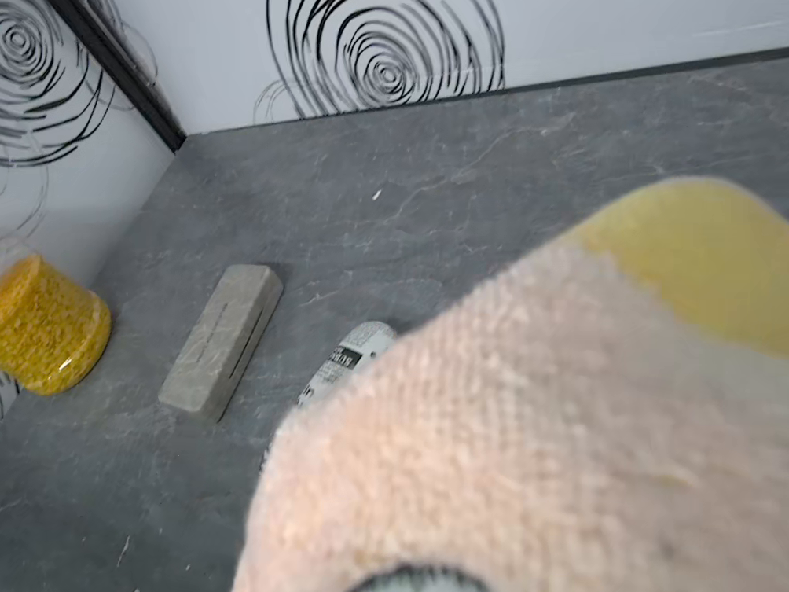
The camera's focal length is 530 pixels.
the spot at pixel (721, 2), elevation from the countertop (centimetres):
3.2
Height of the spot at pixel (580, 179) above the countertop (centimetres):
0.0
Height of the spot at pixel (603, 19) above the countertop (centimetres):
3.5
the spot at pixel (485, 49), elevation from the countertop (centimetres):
2.7
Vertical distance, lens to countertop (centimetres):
37.2
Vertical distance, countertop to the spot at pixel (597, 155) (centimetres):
0.0
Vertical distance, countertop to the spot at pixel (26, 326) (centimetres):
9.7
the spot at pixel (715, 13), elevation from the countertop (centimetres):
2.2
